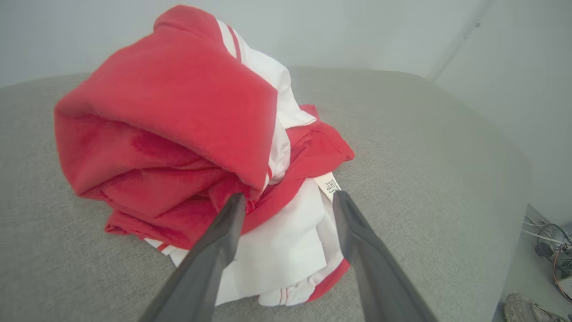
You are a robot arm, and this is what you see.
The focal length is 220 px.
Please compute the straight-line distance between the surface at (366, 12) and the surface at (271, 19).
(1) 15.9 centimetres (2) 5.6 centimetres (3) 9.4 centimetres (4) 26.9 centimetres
4
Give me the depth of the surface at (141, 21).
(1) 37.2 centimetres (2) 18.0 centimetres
1
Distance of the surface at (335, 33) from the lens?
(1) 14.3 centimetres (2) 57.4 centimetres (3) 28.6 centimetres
2
